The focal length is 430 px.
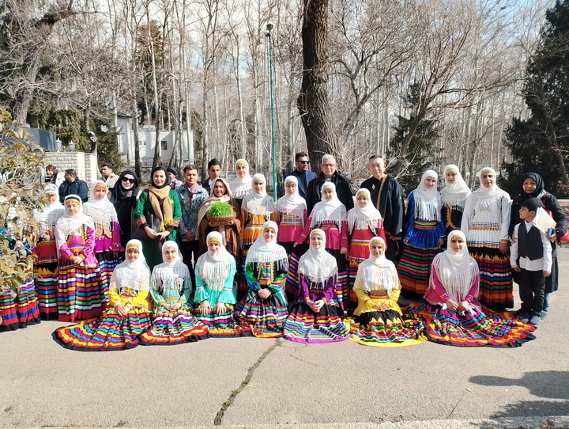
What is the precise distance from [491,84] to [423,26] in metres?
2.67

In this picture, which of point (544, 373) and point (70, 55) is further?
point (70, 55)

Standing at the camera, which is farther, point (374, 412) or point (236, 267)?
point (236, 267)

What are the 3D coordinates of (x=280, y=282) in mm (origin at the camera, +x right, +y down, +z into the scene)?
(-40, 761, 4742)

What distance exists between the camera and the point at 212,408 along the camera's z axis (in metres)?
3.02

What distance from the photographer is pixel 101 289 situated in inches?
196

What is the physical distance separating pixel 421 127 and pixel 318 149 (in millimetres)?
13632

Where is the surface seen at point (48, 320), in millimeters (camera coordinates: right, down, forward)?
(-2700, 1208, 4875)

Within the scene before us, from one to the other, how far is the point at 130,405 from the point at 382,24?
1276cm

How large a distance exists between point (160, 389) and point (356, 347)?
1800mm

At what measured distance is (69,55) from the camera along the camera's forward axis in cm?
2075

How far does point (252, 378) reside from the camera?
11.3ft

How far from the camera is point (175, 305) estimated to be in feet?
14.8

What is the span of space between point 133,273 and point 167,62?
22.6 m

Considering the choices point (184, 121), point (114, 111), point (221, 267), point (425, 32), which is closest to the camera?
point (221, 267)

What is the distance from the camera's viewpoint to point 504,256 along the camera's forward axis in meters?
4.82

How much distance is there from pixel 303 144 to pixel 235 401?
35.4m

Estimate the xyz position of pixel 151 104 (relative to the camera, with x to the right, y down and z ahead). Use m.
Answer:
(-9.23, -7.59, 29.53)

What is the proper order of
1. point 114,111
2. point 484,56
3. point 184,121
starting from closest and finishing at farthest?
point 484,56 → point 114,111 → point 184,121

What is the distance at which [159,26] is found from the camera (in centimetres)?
2534

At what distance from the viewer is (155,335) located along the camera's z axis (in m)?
4.20

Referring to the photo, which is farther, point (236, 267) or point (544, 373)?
point (236, 267)

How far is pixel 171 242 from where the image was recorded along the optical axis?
4668 mm
